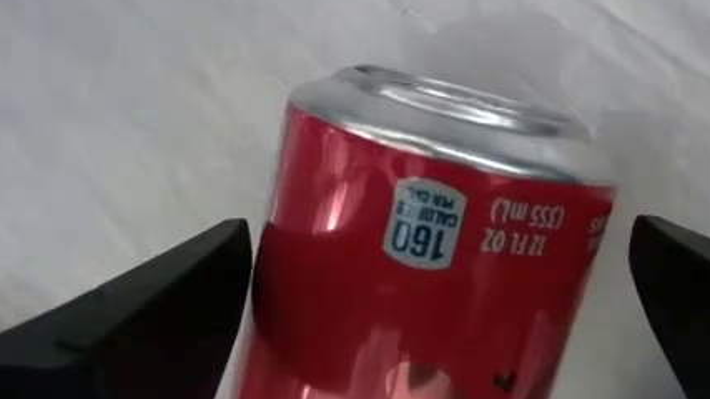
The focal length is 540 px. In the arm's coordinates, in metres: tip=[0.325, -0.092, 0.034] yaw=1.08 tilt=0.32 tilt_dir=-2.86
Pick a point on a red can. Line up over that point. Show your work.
Red can: at (423, 296)
Going straight down, the gripper lands at: (446, 247)
Error right in the image ≈ 0.000 m
Error up in the image ≈ 0.001 m
Image right, in the arm's axes = (cos(yaw), sin(yaw)) = (cos(1.08), sin(1.08)) = (0.471, 0.882)
Image up, in the arm's axes = (-sin(yaw), cos(yaw)) = (-0.882, 0.471)
Move = error right * image right + error up * image up = 0.000 * (0.471, 0.882) + 0.001 * (-0.882, 0.471) = (-0.001, 0.000) m
New position = tip + move = (0.325, -0.092) + (-0.001, 0.000) = (0.324, -0.092) m
Distance to move = sqrt((-0.001)^2 + 0.000^2) = 0.001 m
Lined up to begin with (within 0.02 m)? 0.001 < 0.02, so yes
